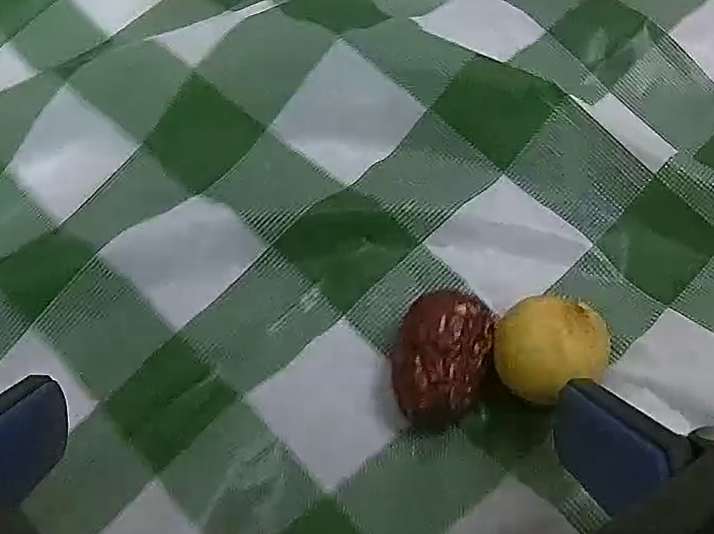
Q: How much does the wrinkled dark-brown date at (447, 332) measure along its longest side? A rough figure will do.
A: 3 cm
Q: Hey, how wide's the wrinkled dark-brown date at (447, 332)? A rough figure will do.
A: 2 cm
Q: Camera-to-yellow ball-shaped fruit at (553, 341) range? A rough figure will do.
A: 16 cm
